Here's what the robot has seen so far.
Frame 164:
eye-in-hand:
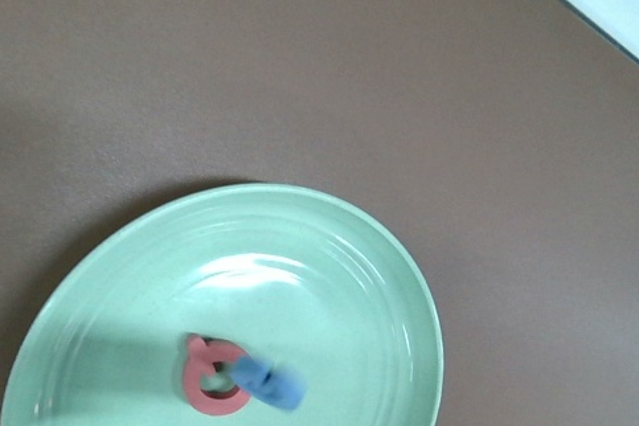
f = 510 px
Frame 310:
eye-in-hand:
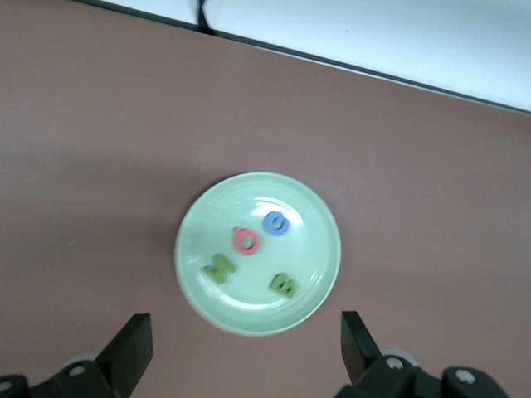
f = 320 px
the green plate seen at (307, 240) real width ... 20.0 cm.
